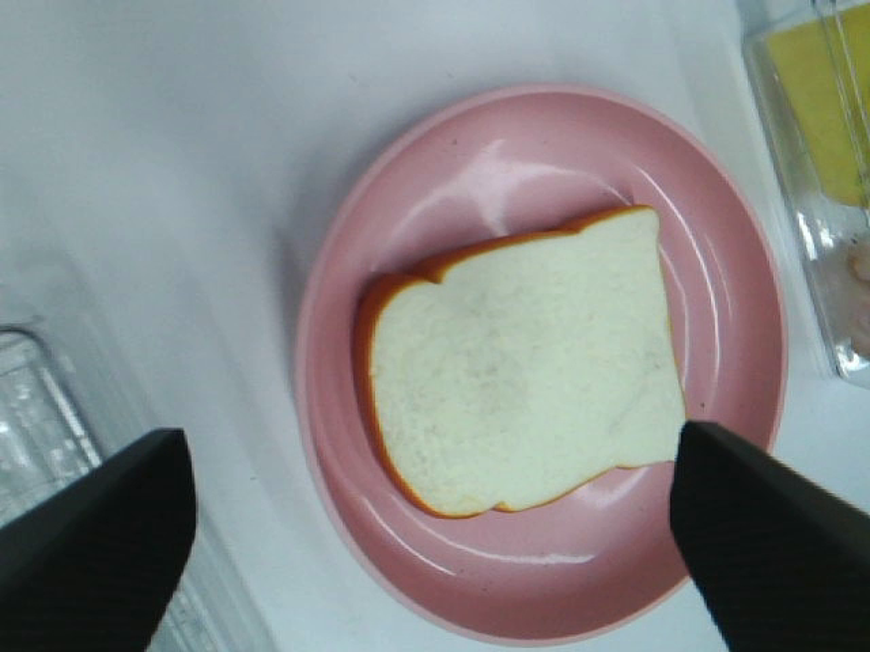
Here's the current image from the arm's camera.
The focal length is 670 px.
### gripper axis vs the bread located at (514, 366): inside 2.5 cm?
no

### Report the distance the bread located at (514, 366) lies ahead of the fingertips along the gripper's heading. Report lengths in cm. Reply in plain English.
About 12.4 cm, forward only.

